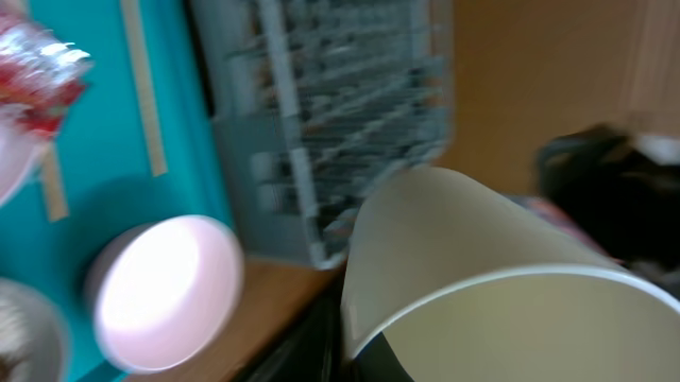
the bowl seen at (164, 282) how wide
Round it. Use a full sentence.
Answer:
The bowl seen at (164, 282) is approximately 5 inches in width.
